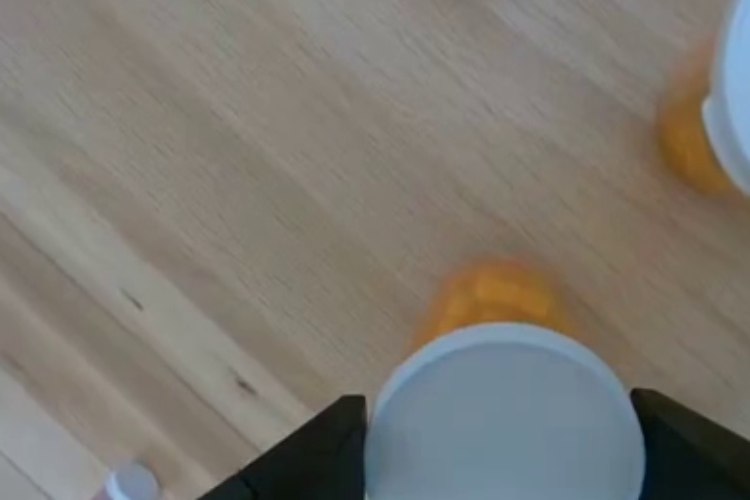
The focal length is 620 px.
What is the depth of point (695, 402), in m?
0.153
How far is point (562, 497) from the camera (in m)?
0.093
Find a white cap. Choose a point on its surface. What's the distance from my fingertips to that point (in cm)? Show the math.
Where the fingertips would meet: at (491, 421), depth ≈ 10.9 cm
White cap: at (506, 449), depth ≈ 9.3 cm
Ahead = object depth - fingertip depth = 9.3 - 10.9 = -1.6 cm
Right of the fingertips ≈ 0.1 cm
Down from the fingertips ≈ 0.1 cm
Distance = sqrt(ahead^2 + right^2 + down^2) = sqrt((-1.6)^2 + 0.1^2 + 0.1^2) = 1.6 cm
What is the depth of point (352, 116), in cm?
15.3
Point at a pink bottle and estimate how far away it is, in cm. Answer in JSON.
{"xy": [125, 495], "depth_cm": 34.1}
